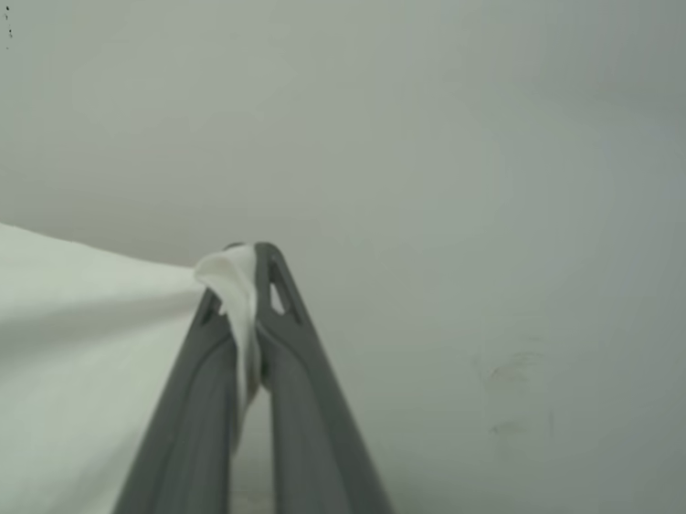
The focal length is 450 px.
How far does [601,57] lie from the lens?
1.642ft

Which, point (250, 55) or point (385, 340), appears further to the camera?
point (385, 340)

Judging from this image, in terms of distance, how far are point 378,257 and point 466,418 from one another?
26.8 cm

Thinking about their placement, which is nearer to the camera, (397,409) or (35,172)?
(35,172)

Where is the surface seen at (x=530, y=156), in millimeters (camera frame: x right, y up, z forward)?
(203, 113, 538)

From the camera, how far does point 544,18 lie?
47.7cm

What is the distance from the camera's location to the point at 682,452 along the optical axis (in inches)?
27.75

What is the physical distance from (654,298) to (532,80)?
30.8 centimetres

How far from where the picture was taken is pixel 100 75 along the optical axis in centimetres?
46.3

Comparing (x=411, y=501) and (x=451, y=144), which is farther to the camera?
(x=411, y=501)

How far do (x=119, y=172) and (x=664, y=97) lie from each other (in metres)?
0.609

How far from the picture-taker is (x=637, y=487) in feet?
2.379

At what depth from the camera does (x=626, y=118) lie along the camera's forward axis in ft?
1.731

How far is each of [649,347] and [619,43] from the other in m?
0.371

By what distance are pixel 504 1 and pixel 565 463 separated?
23.93 inches

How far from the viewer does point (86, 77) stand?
462 mm

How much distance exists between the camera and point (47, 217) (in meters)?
0.519

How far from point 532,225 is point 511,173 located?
0.069 metres

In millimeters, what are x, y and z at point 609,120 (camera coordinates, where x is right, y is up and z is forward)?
(280, 148, 528)

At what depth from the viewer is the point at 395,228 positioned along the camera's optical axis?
558 mm

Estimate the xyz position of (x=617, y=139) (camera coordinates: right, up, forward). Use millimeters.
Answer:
(292, 129, 537)
